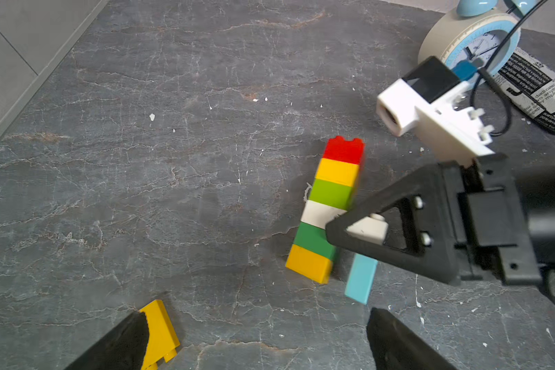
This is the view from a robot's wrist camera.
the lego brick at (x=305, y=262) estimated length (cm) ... 3.6
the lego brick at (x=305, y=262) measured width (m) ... 0.019
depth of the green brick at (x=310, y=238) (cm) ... 20.0
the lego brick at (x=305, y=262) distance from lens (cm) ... 19.5
